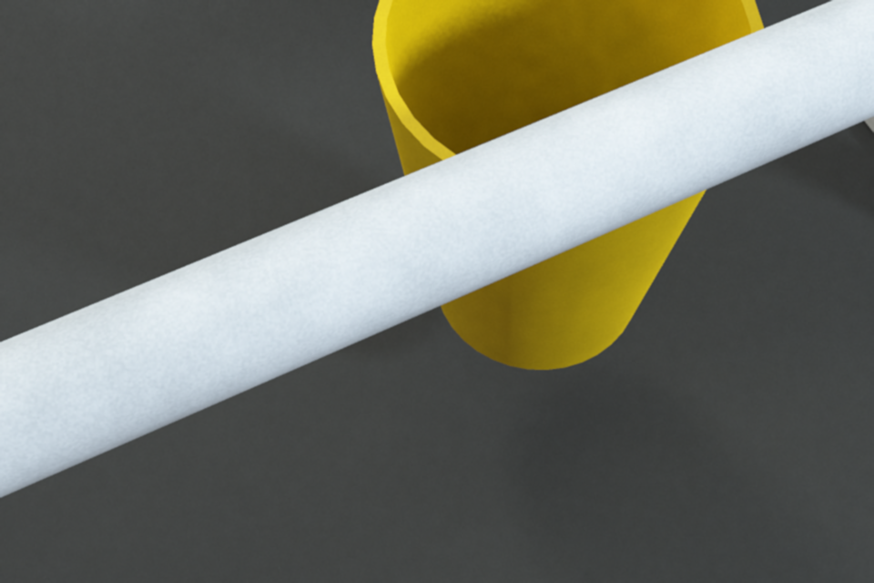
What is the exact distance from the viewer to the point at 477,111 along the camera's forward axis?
0.362 metres

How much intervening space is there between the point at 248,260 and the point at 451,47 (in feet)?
0.419

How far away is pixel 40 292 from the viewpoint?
439 mm

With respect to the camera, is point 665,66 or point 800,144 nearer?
point 800,144

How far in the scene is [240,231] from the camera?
0.451 meters

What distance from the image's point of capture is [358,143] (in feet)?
1.537

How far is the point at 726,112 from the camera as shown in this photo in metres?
0.244

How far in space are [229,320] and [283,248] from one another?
0.017 m

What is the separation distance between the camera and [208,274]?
226 mm

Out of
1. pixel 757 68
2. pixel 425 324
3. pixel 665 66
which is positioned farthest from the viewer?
pixel 425 324

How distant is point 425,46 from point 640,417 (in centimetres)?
15.7

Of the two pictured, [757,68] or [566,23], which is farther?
[566,23]

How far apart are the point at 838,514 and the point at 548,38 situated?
179 mm

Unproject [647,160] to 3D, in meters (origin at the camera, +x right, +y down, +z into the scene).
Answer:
(0.040, -0.025, 0.240)

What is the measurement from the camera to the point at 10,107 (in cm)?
47.8

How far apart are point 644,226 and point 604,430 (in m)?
0.139

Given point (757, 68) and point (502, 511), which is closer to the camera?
point (757, 68)

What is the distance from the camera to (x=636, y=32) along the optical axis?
0.335m

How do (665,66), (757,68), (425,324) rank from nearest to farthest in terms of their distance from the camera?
(757,68)
(665,66)
(425,324)

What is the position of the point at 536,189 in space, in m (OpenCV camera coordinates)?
(0.019, -0.019, 0.235)

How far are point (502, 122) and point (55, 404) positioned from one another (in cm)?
19.0

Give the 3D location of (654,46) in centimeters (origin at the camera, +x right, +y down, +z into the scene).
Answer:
(5.8, -6.5, 33.4)

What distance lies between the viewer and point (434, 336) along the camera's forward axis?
43.0 centimetres
